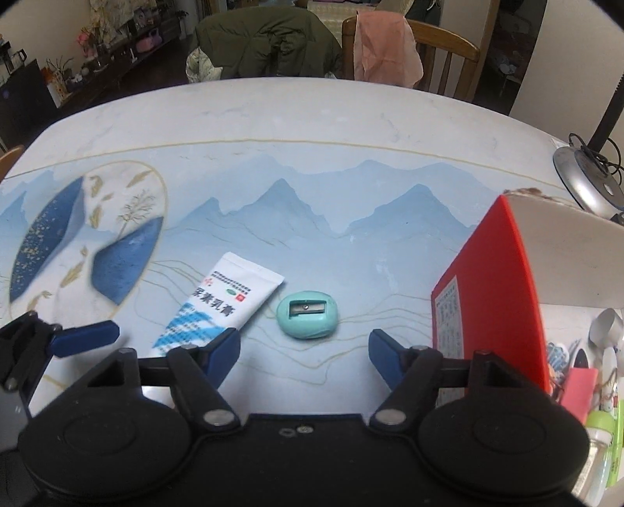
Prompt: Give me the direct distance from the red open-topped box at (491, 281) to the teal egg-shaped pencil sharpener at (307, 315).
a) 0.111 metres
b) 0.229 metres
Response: a

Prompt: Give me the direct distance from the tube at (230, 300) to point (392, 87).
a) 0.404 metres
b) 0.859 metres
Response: a

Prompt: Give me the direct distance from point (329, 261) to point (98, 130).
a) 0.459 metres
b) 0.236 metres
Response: a

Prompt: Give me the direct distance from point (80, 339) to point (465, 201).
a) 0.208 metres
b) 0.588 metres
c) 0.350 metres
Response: c

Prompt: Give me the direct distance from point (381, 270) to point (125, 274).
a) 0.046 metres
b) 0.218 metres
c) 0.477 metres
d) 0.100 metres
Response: b

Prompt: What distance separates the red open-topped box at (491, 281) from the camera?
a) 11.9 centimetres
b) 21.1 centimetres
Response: a

